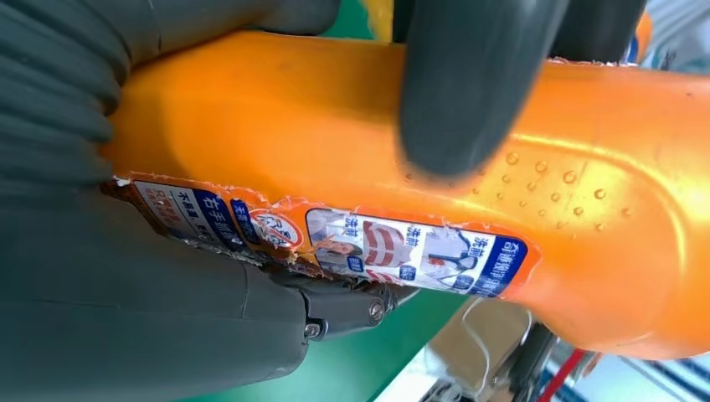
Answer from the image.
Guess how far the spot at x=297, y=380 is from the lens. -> about 48.1 cm
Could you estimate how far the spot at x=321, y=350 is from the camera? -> about 48.6 cm
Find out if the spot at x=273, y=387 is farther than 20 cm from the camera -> yes
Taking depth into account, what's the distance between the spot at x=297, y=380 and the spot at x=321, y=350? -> about 5.1 cm
